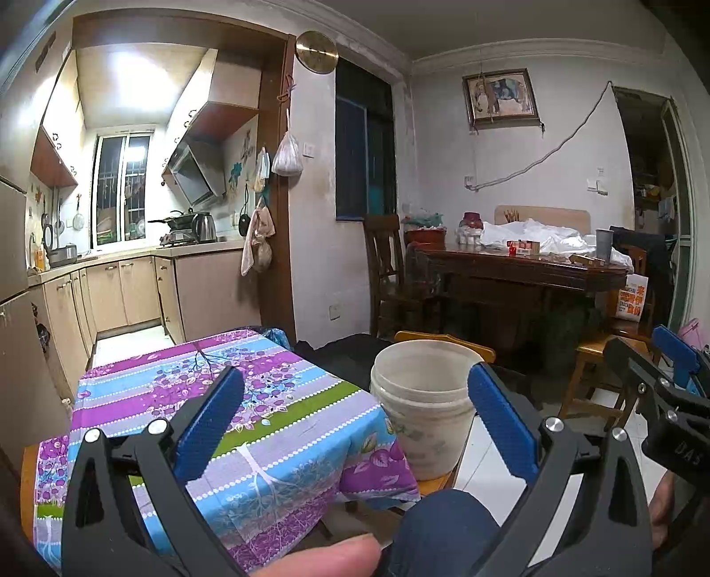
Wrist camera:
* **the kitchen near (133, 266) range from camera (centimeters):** 205
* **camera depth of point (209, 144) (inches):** 67
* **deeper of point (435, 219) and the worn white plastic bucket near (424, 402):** point (435, 219)
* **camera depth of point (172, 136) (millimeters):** 1882
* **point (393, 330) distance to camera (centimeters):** 210
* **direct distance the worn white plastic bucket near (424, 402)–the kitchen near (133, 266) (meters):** 2.91
